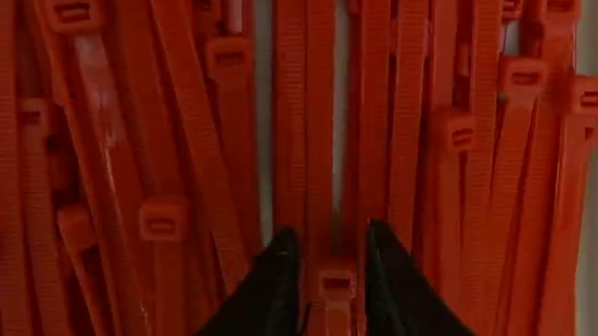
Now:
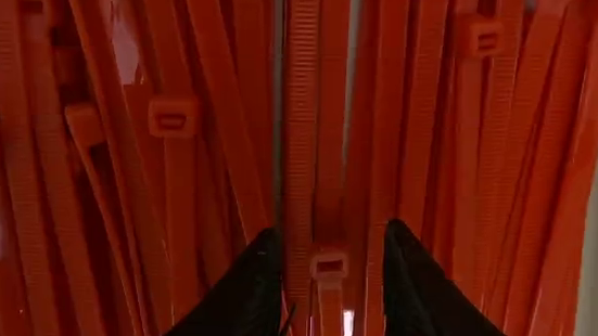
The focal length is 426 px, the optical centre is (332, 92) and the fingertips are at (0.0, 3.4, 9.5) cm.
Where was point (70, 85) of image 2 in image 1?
[63, 189]
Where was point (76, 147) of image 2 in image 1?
[67, 252]
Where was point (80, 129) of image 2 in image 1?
[72, 235]
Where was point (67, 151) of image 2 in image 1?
[58, 254]
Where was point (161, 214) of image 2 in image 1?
[150, 314]
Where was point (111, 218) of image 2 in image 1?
[100, 321]
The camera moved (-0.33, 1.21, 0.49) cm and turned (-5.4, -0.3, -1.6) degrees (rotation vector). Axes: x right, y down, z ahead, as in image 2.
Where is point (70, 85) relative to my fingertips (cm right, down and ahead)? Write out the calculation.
In image 1: (63, 189)
Lens distortion: small
Corrected for the turn = (63, 189) rotated by (5.4, 0.3, 1.6) degrees = (68, 140)
Disparity in y = 140 - 85 = 55 px
Pixels from centre = 140 - 92 = 48 px
Depth = (focal length · move down - pixels from centre · move ahead) / disparity = (426 · 1.21 - 48 · 0.49) / 55 = (515.46 - 23.52) / 55 = 491.94 / 55 = 8.9 cm
Right of the camera = (x - centre x) · depth / focal length = (70 - 332) · 8.9 / 426 = -5.5 cm
Down from the camera = (y - centre y) · depth / focal length = (85 - 92) · 8.9 / 426 = -0.1 cm
Offset = (right, down, depth) - fingertips = (-5.5, -0.1, 8.9) - (0.0, 3.4, 9.5) = (-5.5, -3.5, -0.6) cm
Between the fingers? no
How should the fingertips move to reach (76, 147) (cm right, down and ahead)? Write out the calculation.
In image 1: (67, 252)
Lens distortion: small
Corrected for the turn = (67, 252) rotated by (5.4, 0.3, 1.6) degrees = (74, 200)
Disparity in y = 200 - 147 = 53 px
Pixels from centre = 200 - 92 = 108 px
Depth = (focal length · move down - pixels from centre · move ahead) / disparity = (426 · 1.21 - 108 · 0.49) / 53 = (515.46 - 52.92) / 53 = 462.54 / 53 = 8.7 cm
Right of the camera = (x - centre x) · depth / focal length = (76 - 332) · 8.7 / 426 = -5.2 cm
Down from the camera = (y - centre y) · depth / focal length = (147 - 92) · 8.7 / 426 = 1.1 cm
Offset = (right, down, depth) - fingertips = (-5.2, 1.1, 8.7) - (0.0, 3.4, 9.5) = (-5.2, -2.3, -0.8) cm
Between the fingers? no
